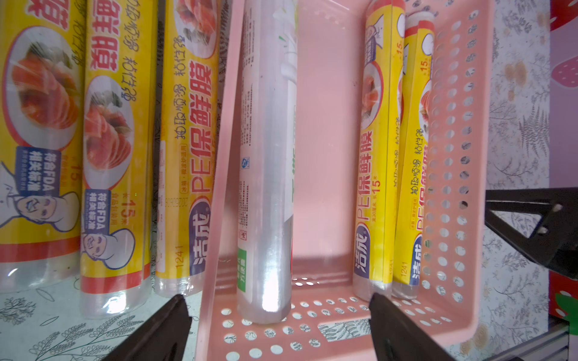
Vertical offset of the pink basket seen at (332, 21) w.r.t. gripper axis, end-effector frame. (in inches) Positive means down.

-5.6

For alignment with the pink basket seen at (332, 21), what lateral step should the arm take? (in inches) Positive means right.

2.2

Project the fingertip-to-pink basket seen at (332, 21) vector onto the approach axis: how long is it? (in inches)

8.7

